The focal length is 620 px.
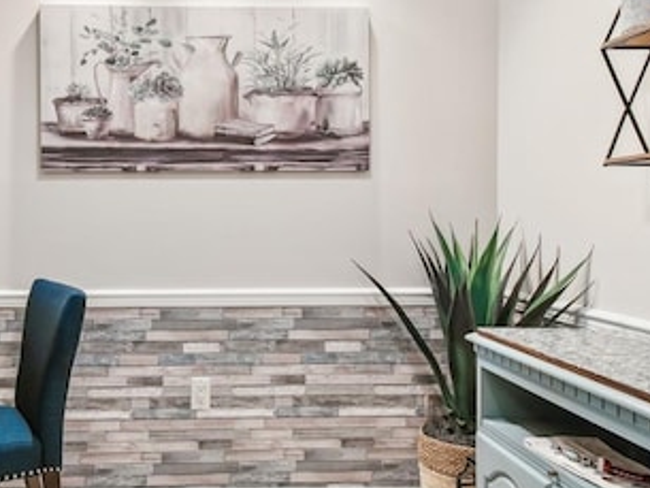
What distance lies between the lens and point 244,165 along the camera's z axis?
2.44 metres

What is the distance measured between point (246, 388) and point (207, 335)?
26 centimetres

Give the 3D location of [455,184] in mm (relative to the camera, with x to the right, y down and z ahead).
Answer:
(505, -252, 2694)

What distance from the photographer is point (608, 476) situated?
4.59ft

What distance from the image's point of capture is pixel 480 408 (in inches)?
72.9

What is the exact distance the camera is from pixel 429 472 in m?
2.38

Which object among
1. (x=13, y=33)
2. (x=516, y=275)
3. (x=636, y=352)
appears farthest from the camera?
(x=516, y=275)

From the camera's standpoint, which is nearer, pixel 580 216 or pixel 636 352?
pixel 636 352

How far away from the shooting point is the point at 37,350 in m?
1.89

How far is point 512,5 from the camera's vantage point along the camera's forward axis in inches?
102

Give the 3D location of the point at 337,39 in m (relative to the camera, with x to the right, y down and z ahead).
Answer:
(0.04, -0.82, 2.50)

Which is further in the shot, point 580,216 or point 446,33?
point 446,33

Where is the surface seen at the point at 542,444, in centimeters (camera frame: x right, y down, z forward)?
(48, 46, 159)

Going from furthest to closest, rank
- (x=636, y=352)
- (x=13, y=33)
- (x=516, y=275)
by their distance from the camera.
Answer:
(x=516, y=275) > (x=13, y=33) > (x=636, y=352)

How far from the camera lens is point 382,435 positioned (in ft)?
8.64

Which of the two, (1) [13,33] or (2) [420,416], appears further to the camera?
(2) [420,416]

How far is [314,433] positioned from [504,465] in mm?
1026

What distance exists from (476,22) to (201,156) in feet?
4.14

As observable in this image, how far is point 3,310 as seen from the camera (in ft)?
7.43

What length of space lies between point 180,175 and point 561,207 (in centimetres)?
138

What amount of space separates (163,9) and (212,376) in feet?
4.82

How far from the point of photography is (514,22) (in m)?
2.59

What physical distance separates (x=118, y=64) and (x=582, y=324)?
187 cm
